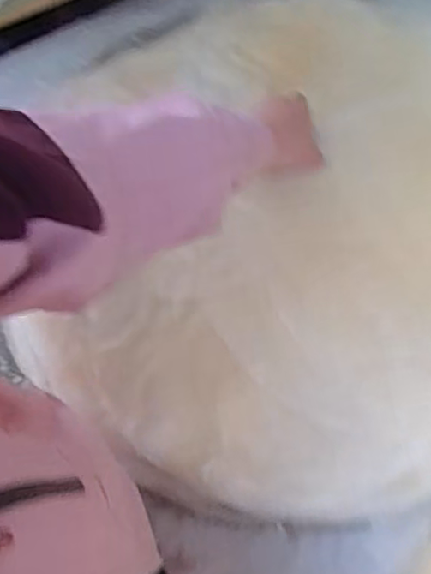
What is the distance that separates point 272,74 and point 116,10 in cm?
29.0

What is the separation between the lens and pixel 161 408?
58.2 cm

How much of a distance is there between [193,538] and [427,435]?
0.23 meters

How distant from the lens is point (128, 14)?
0.83 m

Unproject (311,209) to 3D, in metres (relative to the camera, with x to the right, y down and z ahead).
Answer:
(0.099, -0.079, 0.611)

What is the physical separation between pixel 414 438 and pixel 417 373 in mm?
57

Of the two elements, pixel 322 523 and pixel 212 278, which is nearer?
pixel 322 523

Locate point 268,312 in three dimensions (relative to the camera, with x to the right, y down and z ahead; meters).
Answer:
(0.054, 0.023, 0.593)

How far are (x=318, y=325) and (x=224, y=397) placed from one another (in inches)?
4.34

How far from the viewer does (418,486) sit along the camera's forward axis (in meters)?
0.53

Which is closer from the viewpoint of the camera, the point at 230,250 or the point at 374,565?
the point at 374,565

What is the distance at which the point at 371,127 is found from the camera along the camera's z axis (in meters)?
0.63

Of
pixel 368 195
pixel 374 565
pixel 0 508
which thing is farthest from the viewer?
pixel 368 195

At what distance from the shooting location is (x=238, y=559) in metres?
0.56

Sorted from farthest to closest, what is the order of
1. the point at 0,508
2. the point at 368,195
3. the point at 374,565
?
1. the point at 368,195
2. the point at 374,565
3. the point at 0,508

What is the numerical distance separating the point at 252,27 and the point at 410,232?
33.7 centimetres

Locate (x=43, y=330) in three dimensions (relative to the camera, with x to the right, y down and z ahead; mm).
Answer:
(-153, 38, 584)

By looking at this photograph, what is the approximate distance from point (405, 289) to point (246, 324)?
0.16 metres

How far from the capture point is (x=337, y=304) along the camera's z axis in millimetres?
582

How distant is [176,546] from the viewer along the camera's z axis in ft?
1.89

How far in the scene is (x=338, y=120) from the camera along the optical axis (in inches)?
25.20

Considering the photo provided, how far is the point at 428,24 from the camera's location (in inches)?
28.01
